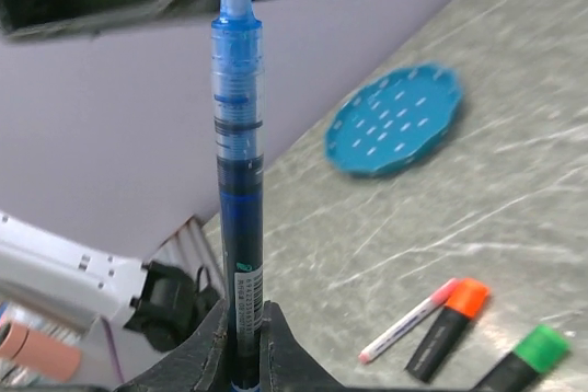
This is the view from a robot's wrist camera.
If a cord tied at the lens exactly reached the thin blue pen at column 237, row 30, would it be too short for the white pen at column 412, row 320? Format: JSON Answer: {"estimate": "yes"}
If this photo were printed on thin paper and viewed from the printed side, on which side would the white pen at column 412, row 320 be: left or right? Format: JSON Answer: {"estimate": "right"}
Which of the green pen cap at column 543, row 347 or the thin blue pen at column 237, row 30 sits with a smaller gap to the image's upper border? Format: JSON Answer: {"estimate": "the thin blue pen"}
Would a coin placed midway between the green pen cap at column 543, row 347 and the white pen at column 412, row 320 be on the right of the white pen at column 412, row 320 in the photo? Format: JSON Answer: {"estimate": "yes"}
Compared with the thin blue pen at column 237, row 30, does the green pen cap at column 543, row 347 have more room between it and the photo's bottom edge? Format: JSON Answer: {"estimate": "no"}
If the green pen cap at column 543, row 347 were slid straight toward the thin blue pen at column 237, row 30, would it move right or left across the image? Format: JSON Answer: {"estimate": "left"}
